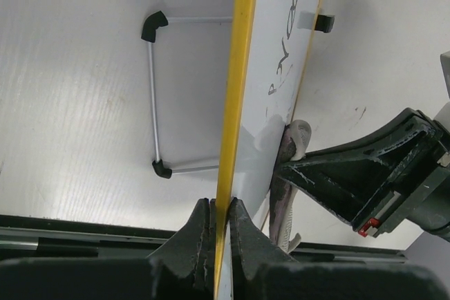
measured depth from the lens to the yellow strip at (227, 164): 0.11 m.
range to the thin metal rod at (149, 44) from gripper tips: 0.16 m.
